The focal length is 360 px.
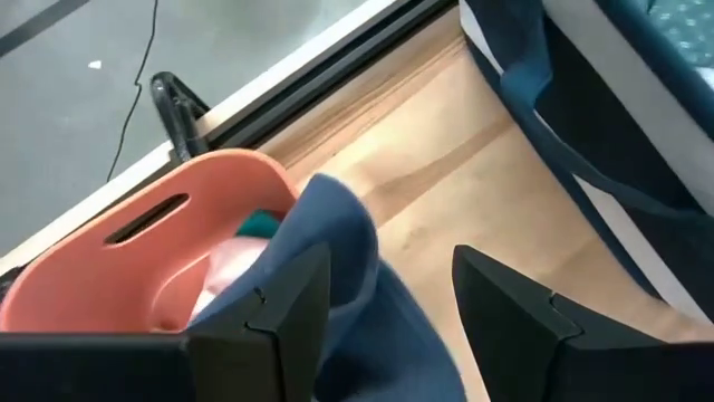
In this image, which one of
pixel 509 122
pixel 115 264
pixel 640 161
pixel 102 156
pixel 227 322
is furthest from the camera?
pixel 102 156

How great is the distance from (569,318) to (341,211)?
0.068 m

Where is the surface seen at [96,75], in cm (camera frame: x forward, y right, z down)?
(128.6, -94.6, -46.5)

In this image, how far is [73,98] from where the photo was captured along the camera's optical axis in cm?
127.1

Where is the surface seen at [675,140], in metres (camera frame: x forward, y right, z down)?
(0.132, 0.116, -0.024)

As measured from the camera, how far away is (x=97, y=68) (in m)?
1.292

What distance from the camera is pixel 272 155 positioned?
0.256 m

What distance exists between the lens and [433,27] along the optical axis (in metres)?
0.269

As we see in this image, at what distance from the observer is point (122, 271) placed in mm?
205

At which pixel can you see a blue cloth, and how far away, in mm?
(347, 257), 112 mm

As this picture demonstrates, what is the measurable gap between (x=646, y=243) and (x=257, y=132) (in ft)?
0.796

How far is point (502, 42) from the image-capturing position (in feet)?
0.652

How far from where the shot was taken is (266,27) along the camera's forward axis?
1324 mm

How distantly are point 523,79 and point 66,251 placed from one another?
0.230m

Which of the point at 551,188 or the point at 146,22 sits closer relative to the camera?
the point at 551,188

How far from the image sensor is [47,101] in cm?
127.6

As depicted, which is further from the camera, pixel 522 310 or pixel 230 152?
pixel 230 152

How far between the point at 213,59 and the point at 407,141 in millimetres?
1279
